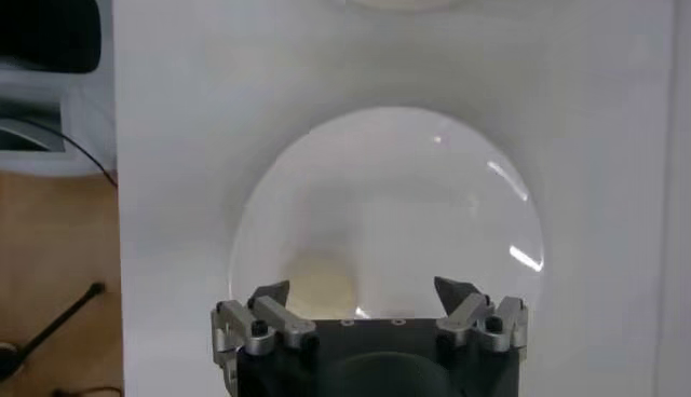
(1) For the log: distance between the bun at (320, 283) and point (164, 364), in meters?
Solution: 0.164
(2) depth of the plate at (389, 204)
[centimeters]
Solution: 35.3
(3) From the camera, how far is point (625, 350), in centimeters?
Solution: 40.8
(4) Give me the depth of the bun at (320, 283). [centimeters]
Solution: 34.8
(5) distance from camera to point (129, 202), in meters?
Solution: 0.322
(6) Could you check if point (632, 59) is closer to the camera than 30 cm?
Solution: no
